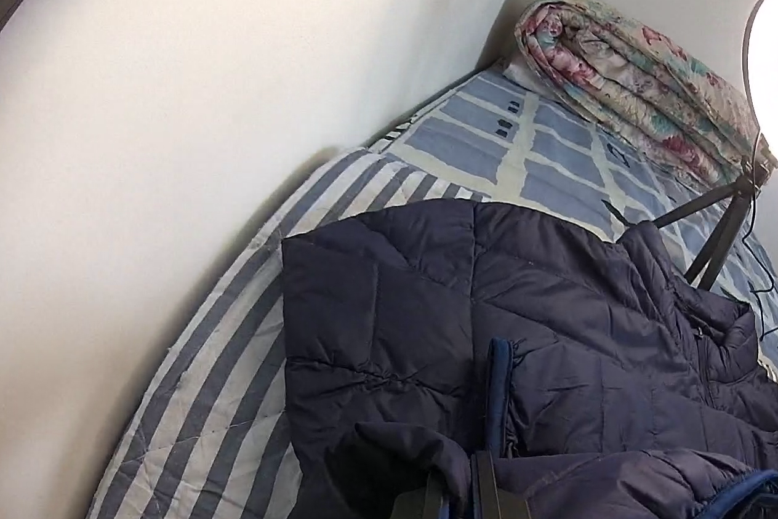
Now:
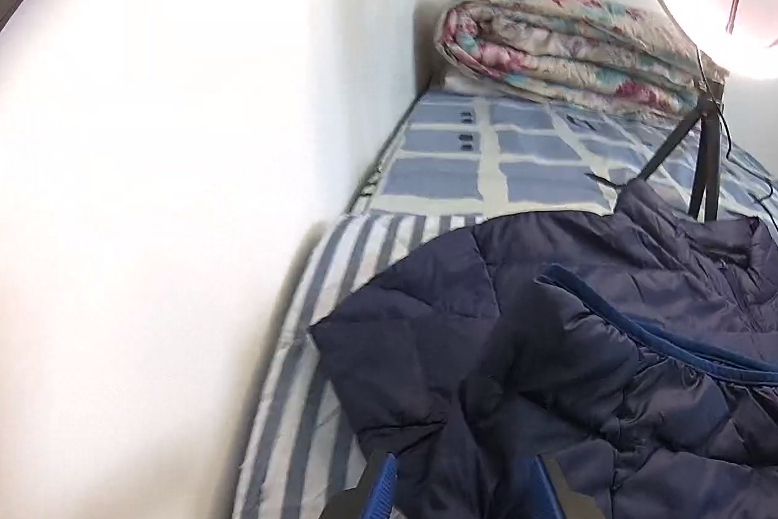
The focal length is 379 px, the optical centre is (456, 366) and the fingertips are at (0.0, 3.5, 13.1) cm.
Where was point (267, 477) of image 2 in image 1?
[190, 367]
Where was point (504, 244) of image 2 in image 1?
[499, 231]
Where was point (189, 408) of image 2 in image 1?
[141, 271]
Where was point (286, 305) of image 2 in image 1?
[271, 210]
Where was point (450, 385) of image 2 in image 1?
[396, 342]
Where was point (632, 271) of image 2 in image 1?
[611, 303]
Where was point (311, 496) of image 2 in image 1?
[226, 400]
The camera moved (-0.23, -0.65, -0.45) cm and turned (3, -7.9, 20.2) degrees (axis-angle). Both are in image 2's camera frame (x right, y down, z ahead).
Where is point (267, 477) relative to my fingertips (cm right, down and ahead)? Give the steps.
Same point in image 1: (190, 367)
Lens distortion: too large to triangulate
Depth by eye ≈ 18.2 cm
Right of the camera ≈ -10.3 cm
Down from the camera ≈ 6.1 cm
From the fingertips = (right, down, depth) − fingertips = (-10.3, 6.1, 18.2) − (0.0, 3.5, 13.1) = (-10.3, 2.6, 5.1) cm
Between the fingers? no
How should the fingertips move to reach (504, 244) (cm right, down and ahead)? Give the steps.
Same point in image 1: (499, 231)
Lens distortion: too large to triangulate
Depth by eye ≈ 27.0 cm
Right of the camera ≈ 3.5 cm
Down from the camera ≈ -9.1 cm
From the fingertips = (right, down, depth) − fingertips = (3.5, -9.1, 27.0) − (0.0, 3.5, 13.1) = (3.5, -12.6, 13.9) cm
Between the fingers? no
